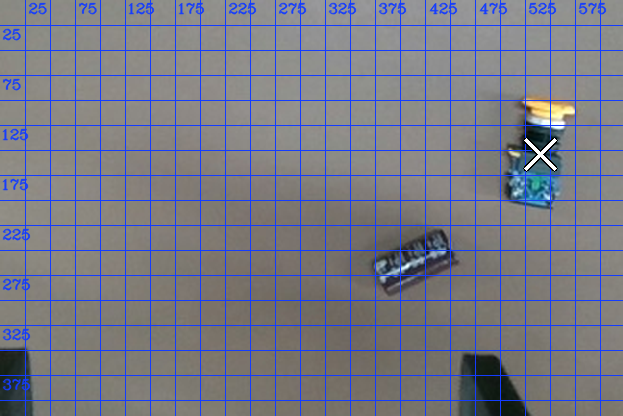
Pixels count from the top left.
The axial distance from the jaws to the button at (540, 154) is 384 millimetres.
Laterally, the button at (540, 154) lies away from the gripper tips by 193 millimetres right.
